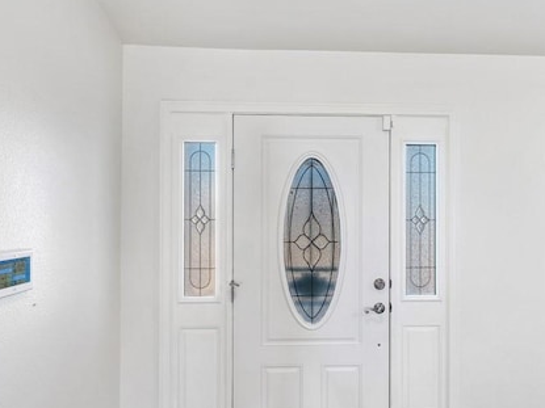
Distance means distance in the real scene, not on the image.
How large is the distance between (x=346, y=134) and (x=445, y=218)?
2.55 feet

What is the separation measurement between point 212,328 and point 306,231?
0.79 metres

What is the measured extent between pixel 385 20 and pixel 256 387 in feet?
6.99

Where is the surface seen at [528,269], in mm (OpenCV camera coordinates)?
(1546, 395, 2450)

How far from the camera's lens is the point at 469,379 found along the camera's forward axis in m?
2.44

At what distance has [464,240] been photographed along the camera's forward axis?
2.47 meters

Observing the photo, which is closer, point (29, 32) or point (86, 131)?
point (29, 32)

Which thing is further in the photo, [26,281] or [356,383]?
[356,383]

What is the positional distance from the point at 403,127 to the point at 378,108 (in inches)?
7.5

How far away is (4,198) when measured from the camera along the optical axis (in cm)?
142

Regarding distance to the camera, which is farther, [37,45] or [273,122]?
[273,122]

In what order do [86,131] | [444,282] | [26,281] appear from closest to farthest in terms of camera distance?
[26,281] → [86,131] → [444,282]

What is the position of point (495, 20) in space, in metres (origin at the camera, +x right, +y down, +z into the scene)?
(1.13, -0.93, 2.10)

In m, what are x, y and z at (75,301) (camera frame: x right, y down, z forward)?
(-0.85, 0.42, 1.93)

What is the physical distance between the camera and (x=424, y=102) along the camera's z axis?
2.51 metres

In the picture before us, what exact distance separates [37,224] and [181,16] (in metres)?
1.23

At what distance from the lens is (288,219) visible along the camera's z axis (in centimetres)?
254

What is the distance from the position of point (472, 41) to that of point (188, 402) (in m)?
2.61

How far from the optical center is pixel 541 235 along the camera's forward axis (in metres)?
2.45

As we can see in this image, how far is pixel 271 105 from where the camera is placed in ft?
8.29

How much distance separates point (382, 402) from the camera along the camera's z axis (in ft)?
8.06

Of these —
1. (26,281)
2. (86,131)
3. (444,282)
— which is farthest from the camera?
(444,282)

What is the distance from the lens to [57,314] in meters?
1.76
